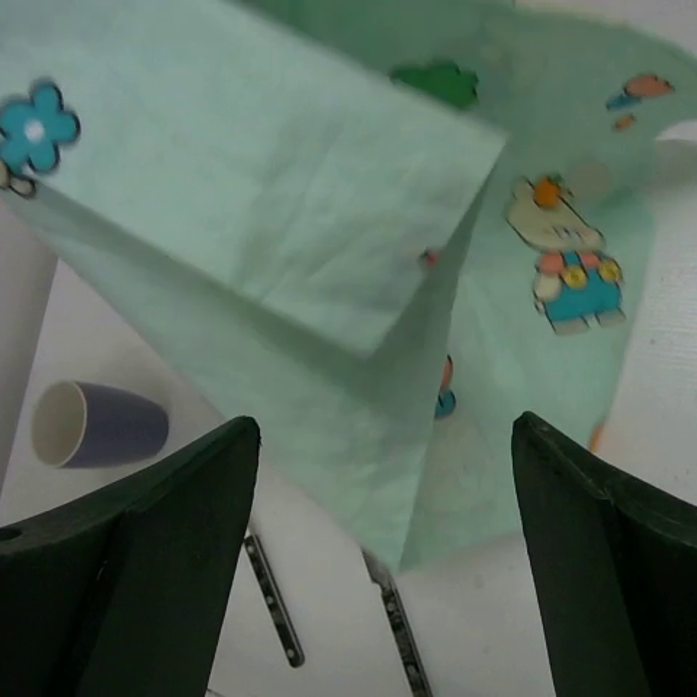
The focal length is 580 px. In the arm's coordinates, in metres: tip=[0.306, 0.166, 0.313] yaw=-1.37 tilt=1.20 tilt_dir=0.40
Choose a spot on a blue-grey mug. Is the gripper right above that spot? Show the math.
Blue-grey mug: pixel (89, 424)
Spot straight below the gripper: (592, 480)
Error right in the image: about -0.398 m
Error up in the image: about 0.057 m
Image right, in the arm's axes = (cos(yaw), sin(yaw)) = (cos(-1.37), sin(-1.37)) = (0.199, -0.980)
Image up, in the arm's axes = (-sin(yaw), cos(yaw)) = (0.980, 0.199)
Move = error right * image right + error up * image up = -0.398 * (0.199, -0.980) + 0.057 * (0.980, 0.199) = (-0.023, 0.401) m
Goal = tip + move = (0.306, 0.166) + (-0.023, 0.401) = (0.283, 0.567) m
Length of the move = sqrt((-0.023)^2 + 0.401^2) = 0.402 m
Lined up (within 0.02 m)? 0.402 >= 0.02, so no
